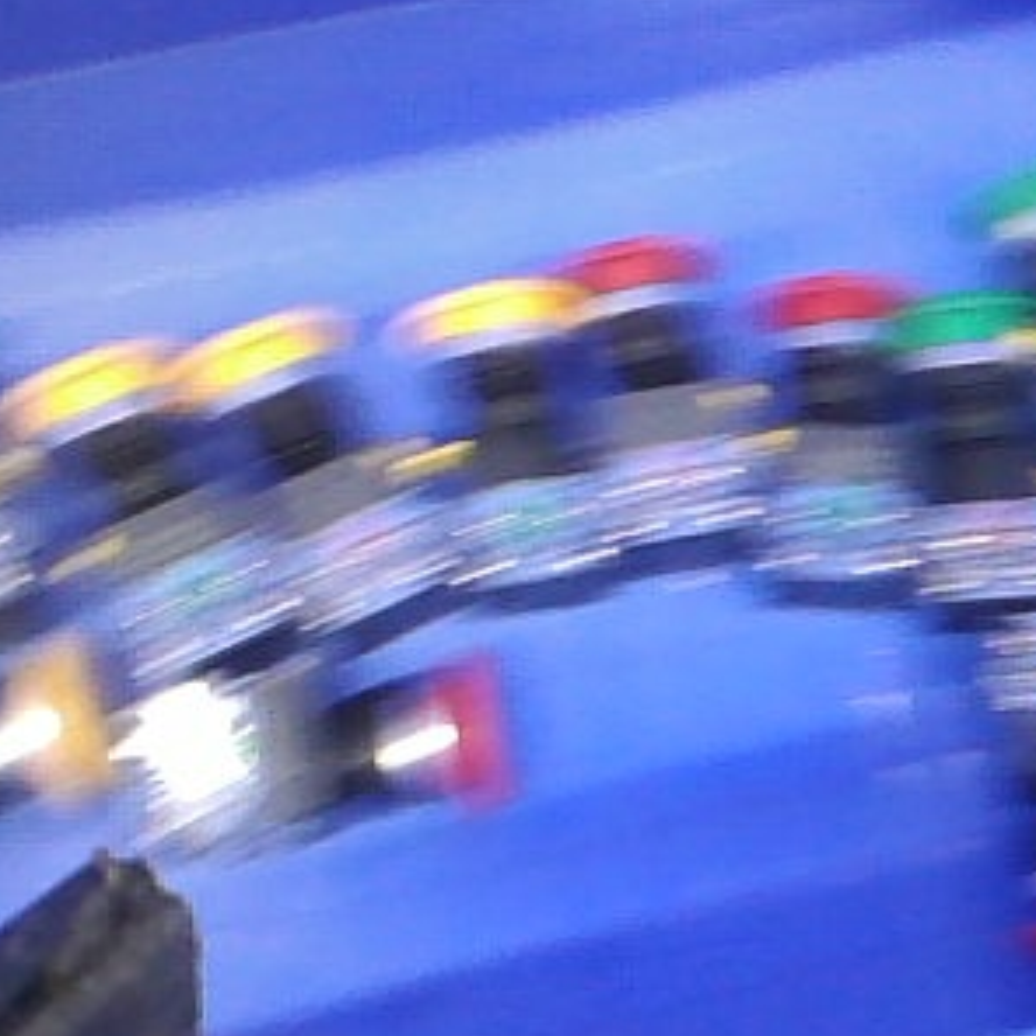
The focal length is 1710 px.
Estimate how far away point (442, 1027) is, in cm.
37.9
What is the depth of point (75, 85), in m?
0.448
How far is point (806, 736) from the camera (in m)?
0.404
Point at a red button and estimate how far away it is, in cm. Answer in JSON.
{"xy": [817, 302], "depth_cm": 40.9}
